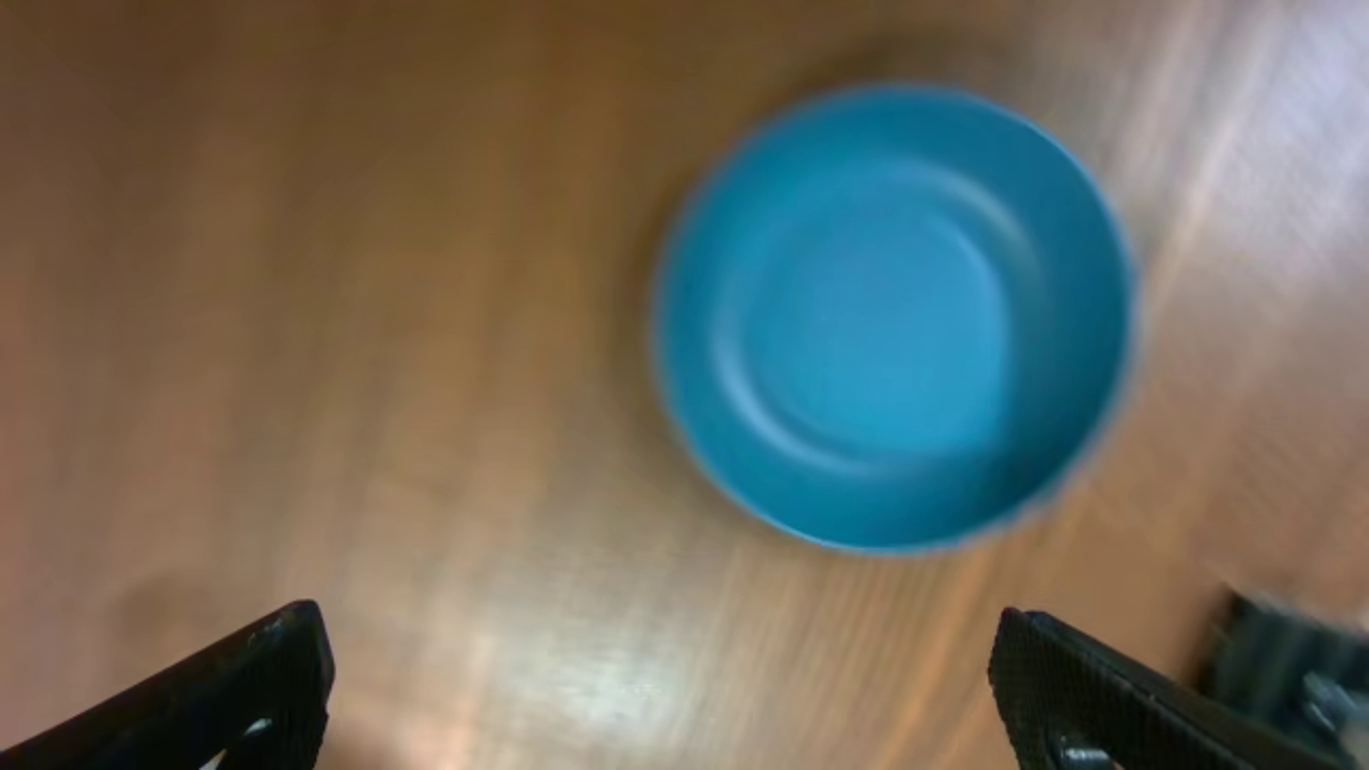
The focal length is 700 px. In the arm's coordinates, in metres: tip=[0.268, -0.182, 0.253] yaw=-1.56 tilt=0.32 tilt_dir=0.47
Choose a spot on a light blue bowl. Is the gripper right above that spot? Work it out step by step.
Light blue bowl: at (895, 287)
Going straight down, the gripper lands at: (757, 381)
Offset right in the image ≈ 0.065 m
Offset up in the image ≈ 0.047 m
Image right, in the arm's axes = (cos(yaw), sin(yaw)) = (cos(-1.56), sin(-1.56)) = (0.011, -1.000)
Image up, in the arm's axes = (-sin(yaw), cos(yaw)) = (1.000, 0.011)
Move = offset right * image right + offset up * image up = 0.065 * (0.011, -1.000) + 0.047 * (1.000, 0.011) = (0.048, -0.064) m
Target = tip + move = (0.268, -0.182) + (0.048, -0.064) = (0.316, -0.246) m
Distance to move = sqrt(0.048^2 + (-0.064)^2) = 0.080 m
Lined up (within 0.02 m)? 0.080 >= 0.02, so no
